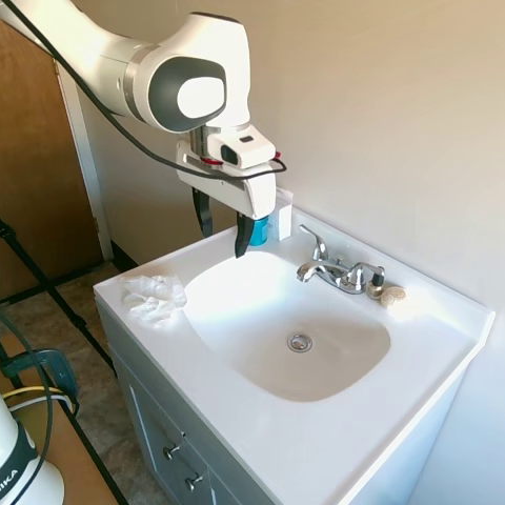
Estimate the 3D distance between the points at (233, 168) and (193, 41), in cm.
16.4
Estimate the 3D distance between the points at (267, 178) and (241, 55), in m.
0.161
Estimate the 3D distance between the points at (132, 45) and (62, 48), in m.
0.076
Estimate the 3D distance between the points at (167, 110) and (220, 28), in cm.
12.7
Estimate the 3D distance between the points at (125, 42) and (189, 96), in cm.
12.1
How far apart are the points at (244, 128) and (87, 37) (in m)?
0.214
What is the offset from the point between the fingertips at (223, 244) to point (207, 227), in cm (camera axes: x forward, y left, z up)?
1.1, 2.9, 3.0
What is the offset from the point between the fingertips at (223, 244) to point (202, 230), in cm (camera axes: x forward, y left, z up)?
1.0, 3.9, 2.4
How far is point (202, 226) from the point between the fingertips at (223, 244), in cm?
4.9
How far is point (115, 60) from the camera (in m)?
0.484
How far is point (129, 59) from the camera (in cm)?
47.4
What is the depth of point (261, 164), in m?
0.571
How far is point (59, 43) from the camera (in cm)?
44.9
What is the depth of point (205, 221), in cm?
71.4
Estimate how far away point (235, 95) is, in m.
0.542
